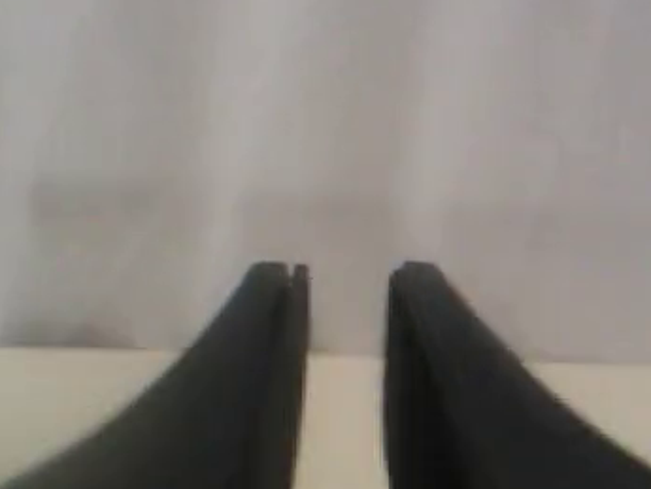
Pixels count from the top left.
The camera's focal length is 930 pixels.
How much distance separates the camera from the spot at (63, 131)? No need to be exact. 60 centimeters or so.
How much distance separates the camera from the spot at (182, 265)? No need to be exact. 67 centimeters or so.
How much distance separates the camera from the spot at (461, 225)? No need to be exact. 71 centimeters or so.
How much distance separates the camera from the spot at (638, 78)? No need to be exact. 69 centimeters or so.
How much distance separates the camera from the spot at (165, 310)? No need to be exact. 68 centimeters or so.
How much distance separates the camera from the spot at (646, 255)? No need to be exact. 77 centimeters or so.
